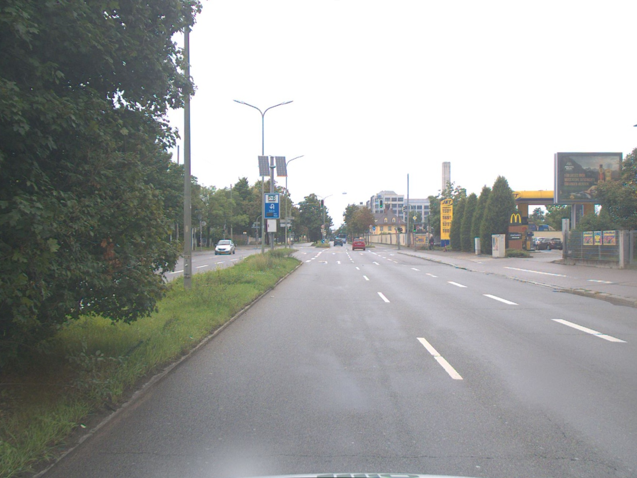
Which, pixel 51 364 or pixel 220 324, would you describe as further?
pixel 220 324

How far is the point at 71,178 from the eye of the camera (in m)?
5.50

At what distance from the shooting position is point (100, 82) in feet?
19.9

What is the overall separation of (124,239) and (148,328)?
2.05 m

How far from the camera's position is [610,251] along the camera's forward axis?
32.0 m

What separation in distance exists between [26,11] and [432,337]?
7721mm

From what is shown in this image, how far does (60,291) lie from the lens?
4970 mm

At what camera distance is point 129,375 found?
20.1ft

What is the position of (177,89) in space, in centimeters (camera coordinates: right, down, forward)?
(-154, -156, 707)

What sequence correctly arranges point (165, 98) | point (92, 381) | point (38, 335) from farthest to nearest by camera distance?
point (165, 98), point (38, 335), point (92, 381)

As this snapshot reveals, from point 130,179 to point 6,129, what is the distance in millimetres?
1339

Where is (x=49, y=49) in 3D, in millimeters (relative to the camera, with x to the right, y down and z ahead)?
(-2024, -1360, 4887)

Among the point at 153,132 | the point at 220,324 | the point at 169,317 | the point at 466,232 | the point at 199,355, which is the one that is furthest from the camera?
the point at 466,232

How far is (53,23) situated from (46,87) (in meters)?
0.74

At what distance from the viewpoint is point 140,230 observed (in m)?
6.10

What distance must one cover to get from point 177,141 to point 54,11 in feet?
8.57

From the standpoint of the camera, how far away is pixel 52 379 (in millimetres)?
5753

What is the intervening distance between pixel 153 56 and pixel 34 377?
9.38 ft

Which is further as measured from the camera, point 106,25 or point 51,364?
point 51,364

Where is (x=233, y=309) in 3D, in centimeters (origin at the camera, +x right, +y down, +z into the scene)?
(-160, 126, 1211)

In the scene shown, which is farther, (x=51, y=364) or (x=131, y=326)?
(x=131, y=326)

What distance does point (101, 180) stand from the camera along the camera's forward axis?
521 centimetres

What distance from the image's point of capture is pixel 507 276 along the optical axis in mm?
29776
